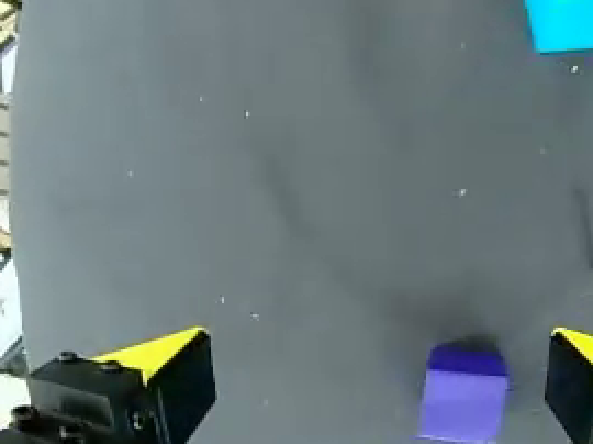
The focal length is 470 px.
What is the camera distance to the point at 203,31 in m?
0.230

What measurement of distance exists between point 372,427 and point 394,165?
118 mm

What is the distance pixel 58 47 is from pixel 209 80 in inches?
5.54

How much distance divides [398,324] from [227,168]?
4.21 inches

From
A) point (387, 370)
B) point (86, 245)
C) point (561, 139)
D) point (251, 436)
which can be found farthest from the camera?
point (86, 245)

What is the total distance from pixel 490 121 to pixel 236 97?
0.120 metres

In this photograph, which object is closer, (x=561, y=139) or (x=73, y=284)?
(x=561, y=139)

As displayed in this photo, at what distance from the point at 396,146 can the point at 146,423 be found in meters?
0.150

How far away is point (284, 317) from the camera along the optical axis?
0.210 m

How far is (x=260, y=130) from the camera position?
21.6 centimetres

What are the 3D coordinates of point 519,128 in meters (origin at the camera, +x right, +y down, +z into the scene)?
(0.092, -0.038, 0.174)

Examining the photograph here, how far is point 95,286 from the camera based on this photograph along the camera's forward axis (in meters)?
0.254

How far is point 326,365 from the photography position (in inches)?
8.00

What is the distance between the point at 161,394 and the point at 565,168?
168 mm

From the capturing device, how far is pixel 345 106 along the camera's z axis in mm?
201

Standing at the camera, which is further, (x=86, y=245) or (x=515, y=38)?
(x=86, y=245)

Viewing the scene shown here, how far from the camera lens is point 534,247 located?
171mm

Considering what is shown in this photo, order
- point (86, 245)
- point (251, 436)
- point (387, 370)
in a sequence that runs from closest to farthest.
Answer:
point (387, 370)
point (251, 436)
point (86, 245)

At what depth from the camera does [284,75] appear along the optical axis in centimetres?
21.2

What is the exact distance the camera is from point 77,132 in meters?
0.262

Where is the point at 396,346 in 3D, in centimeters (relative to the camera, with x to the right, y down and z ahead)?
(4.1, 5.4, 19.2)

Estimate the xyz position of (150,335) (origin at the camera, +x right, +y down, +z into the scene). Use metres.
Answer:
(-0.081, 0.061, 0.239)

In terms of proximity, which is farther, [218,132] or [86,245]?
[86,245]
